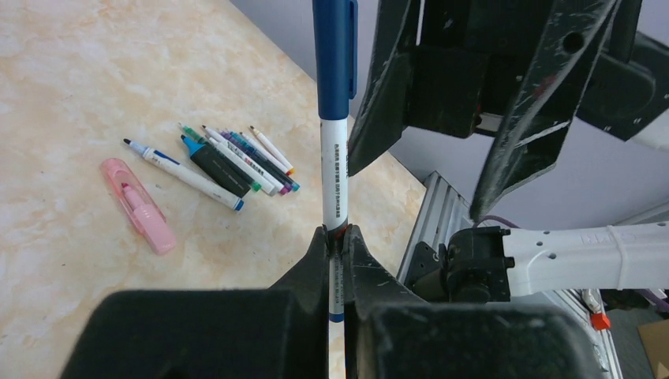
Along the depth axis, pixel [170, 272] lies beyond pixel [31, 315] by 7.1 centimetres.
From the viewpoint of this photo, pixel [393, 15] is 17.5 centimetres away.
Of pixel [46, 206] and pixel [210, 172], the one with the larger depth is pixel [210, 172].
